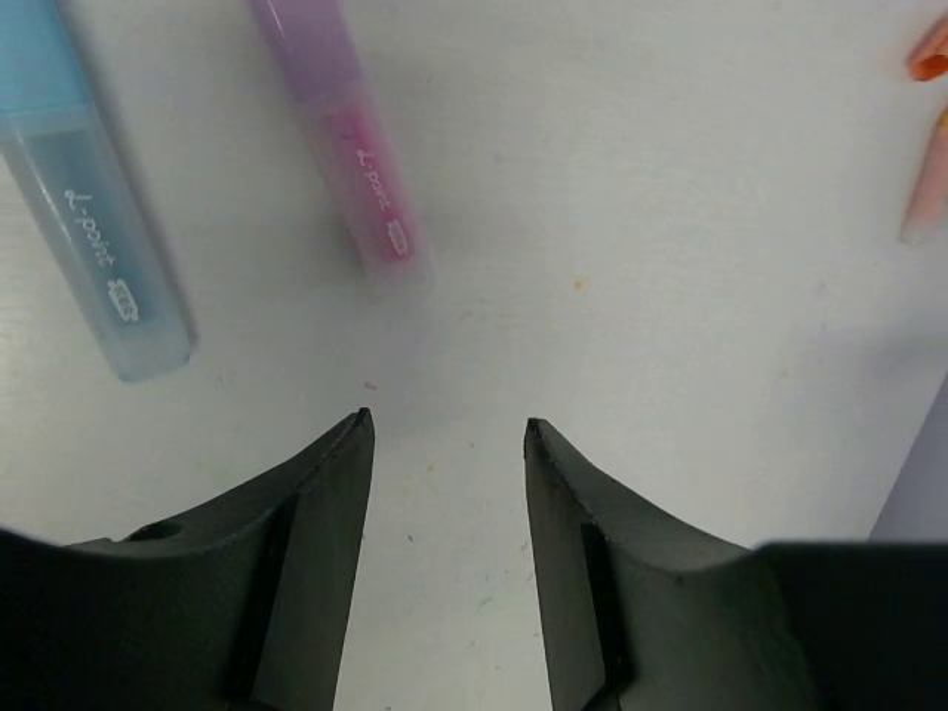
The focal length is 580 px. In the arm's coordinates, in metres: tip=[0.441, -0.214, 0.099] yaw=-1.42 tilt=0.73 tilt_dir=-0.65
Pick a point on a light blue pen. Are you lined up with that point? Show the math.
Light blue pen: pixel (57, 148)
Going straight down, the gripper lands at: (335, 330)
Error right in the image ≈ -0.072 m
Error up in the image ≈ 0.067 m
Image right, in the arm's axes = (cos(yaw), sin(yaw)) = (cos(-1.42), sin(-1.42)) = (0.150, -0.989)
Image up, in the arm's axes = (-sin(yaw), cos(yaw)) = (0.989, 0.150)
Move = error right × image right + error up × image up = -0.072 × (0.150, -0.989) + 0.067 × (0.989, 0.150) = (0.055, 0.081) m
New position = tip + move = (0.441, -0.214) + (0.055, 0.081) = (0.496, -0.133) m
Distance to move = √(0.055² + 0.081²) = 0.098 m
Lined up (within 0.02 m)? 0.098 ≥ 0.02, so no
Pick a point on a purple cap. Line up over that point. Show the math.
Purple cap: pixel (304, 30)
Going straight down, the gripper lands at: (335, 330)
Error right in the image ≈ -0.007 m
Error up in the image ≈ 0.096 m
Image right, in the arm's axes = (cos(yaw), sin(yaw)) = (cos(-1.42), sin(-1.42)) = (0.150, -0.989)
Image up, in the arm's axes = (-sin(yaw), cos(yaw)) = (0.989, 0.150)
Move = error right × image right + error up × image up = -0.007 × (0.150, -0.989) + 0.096 × (0.989, 0.150) = (0.094, 0.021) m
New position = tip + move = (0.441, -0.214) + (0.094, 0.021) = (0.535, -0.193) m
Distance to move = √(0.094² + 0.021²) = 0.096 m
Lined up to begin with (within 0.02 m)? 0.096 ≥ 0.02, so no
